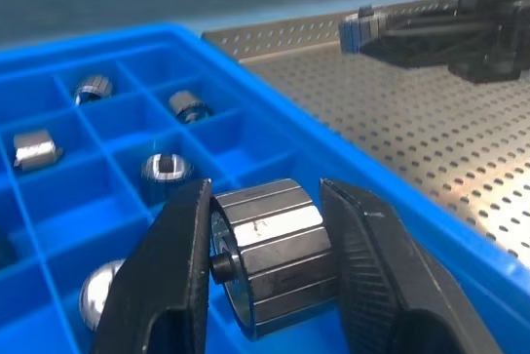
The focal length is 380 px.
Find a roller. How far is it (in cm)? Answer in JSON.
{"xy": [276, 253], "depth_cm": 8.2}
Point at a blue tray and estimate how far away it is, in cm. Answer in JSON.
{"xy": [235, 66], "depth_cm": 27.7}
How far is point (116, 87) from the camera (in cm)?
30.6
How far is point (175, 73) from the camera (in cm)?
32.0
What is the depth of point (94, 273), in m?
0.162
